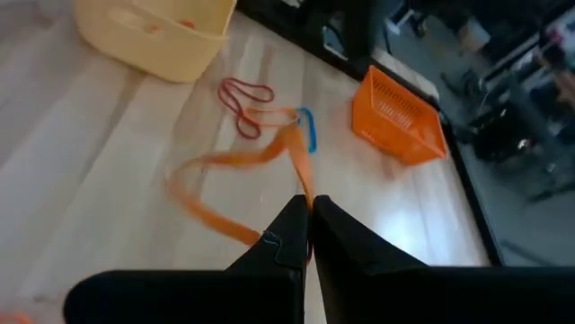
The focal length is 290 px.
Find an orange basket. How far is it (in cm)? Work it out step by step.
Position in the image: (393, 133)
Edges: (356, 94), (446, 154)
Size in the image = sqrt((446 - 356)^2 + (154 - 94)^2) = 108 px
True size: about 16.2 cm
Distance = focal length * true size / size in the image = 290 * 16.2 / 108 = 43.5 cm
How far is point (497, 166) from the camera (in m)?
2.905
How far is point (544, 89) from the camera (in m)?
3.023
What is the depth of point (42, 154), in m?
0.210
